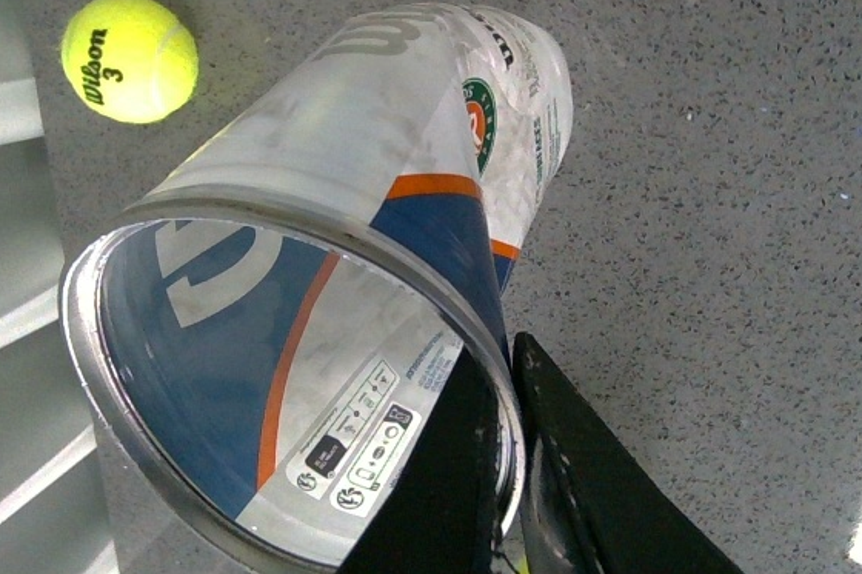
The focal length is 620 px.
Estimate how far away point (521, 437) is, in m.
0.080
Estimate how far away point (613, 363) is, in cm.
34.1
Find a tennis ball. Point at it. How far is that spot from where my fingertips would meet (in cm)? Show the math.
Where the fingertips would meet: at (492, 358), depth ~ 10.2 cm
Tennis ball: at (128, 51), depth ~ 31.9 cm
Ahead = object depth - fingertip depth = 31.9 - 10.2 = 21.7 cm
Right of the fingertips ~ -17.1 cm
Down from the fingertips ~ -11.4 cm
Total distance = sqrt(ahead**2 + right**2 + down**2) = sqrt(21.7**2 + (-17.1)**2 + (-11.4)**2) = 29.9 cm
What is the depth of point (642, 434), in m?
0.349
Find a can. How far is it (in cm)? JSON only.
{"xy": [208, 282], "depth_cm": 11.7}
